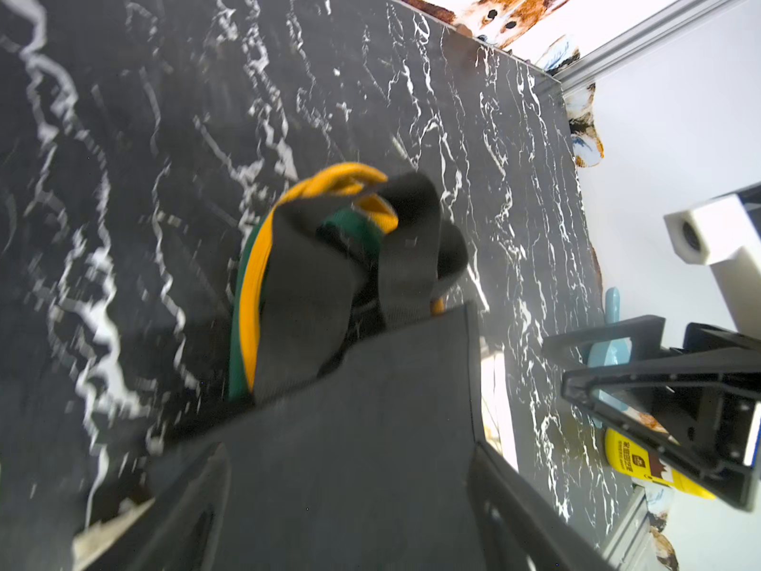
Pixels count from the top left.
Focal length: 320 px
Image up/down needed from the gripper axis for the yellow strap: up
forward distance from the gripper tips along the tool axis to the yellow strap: 0.165 metres
